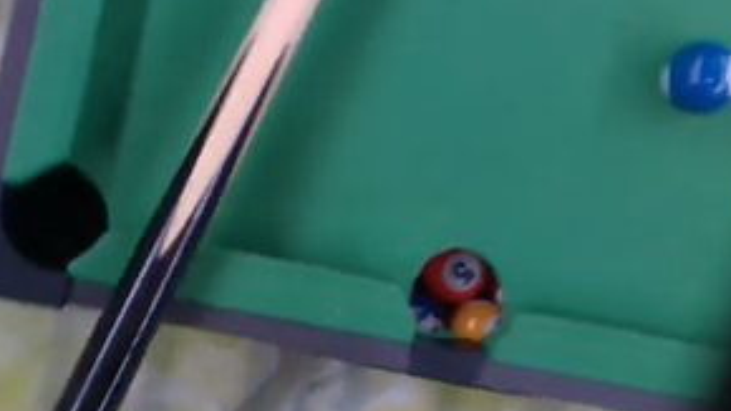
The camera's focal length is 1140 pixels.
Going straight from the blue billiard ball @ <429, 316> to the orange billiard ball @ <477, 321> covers 0.018m.
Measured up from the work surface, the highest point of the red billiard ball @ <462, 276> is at 0.038m.
